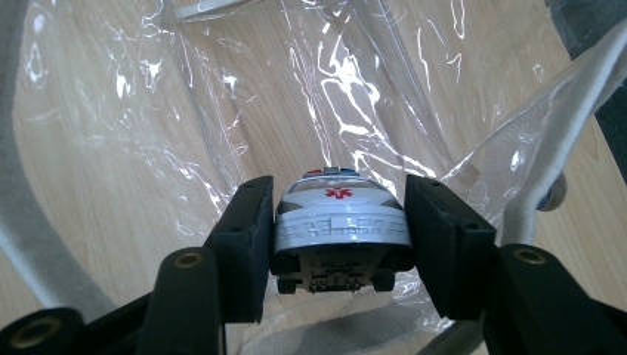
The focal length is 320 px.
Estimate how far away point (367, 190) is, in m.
0.097
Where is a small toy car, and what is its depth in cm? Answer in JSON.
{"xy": [342, 244], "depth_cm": 8.3}
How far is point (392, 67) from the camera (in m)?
0.291
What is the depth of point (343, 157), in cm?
27.7
